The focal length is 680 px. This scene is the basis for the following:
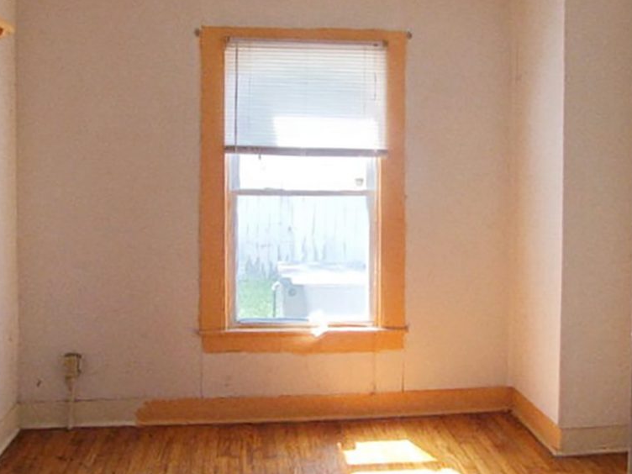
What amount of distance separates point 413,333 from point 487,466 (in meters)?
0.86

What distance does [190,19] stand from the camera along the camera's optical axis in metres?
3.61

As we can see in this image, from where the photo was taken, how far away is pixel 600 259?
3368 mm

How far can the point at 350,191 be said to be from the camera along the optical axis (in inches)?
149

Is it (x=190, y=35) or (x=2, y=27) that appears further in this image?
(x=190, y=35)

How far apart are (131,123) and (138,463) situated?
5.64 feet

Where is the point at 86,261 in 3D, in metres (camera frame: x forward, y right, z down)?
(3.67, -1.23, 0.13)

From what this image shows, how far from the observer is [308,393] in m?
3.85

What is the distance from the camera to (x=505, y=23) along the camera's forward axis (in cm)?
380

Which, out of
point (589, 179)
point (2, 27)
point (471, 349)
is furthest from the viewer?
point (471, 349)

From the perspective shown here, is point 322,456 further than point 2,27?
Yes

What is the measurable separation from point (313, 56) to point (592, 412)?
2.33m

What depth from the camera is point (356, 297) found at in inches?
153

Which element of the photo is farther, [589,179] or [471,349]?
[471,349]

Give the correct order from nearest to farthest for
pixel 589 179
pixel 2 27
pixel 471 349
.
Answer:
pixel 2 27, pixel 589 179, pixel 471 349

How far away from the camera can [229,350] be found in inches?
148

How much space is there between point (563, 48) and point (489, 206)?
3.20 ft

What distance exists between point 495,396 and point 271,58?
2295mm

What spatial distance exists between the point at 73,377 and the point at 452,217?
224 cm

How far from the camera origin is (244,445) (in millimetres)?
3508

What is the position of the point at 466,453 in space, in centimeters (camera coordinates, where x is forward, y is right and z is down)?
(342, 74, 107)

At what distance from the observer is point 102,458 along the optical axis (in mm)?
3328

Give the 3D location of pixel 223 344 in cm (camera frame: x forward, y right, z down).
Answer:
(376, -50, 59)
